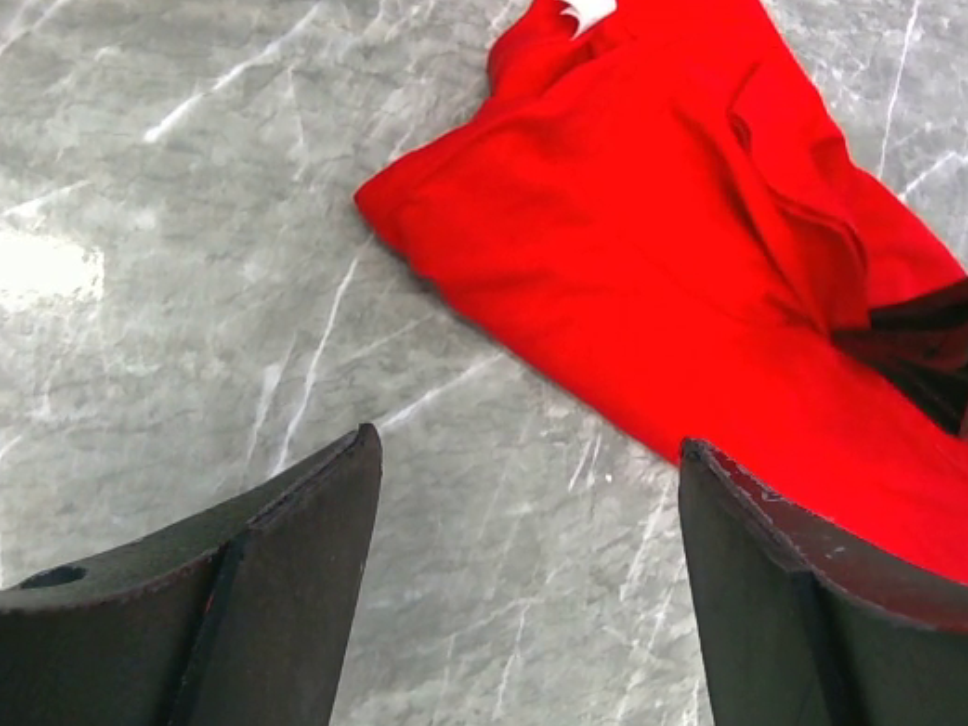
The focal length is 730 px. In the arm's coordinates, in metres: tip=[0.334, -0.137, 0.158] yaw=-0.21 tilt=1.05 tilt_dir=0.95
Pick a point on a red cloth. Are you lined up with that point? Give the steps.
Red cloth: at (653, 216)
Going straight down, the gripper lands at: (318, 424)
Error right in the image: about 0.146 m
Error up in the image: about 0.096 m
Image right, in the arm's axes = (cos(yaw), sin(yaw)) = (cos(-0.21), sin(-0.21)) = (0.978, -0.208)
Image up, in the arm's axes = (-sin(yaw), cos(yaw)) = (0.208, 0.978)
Move = error right * image right + error up * image up = 0.146 * (0.978, -0.208) + 0.096 * (0.208, 0.978) = (0.163, 0.064) m
New position = tip + move = (0.334, -0.137) + (0.163, 0.064) = (0.497, -0.073) m
Distance to move = sqrt(0.163^2 + 0.064^2) = 0.175 m
Lined up (within 0.02 m)? 0.175 >= 0.02, so no
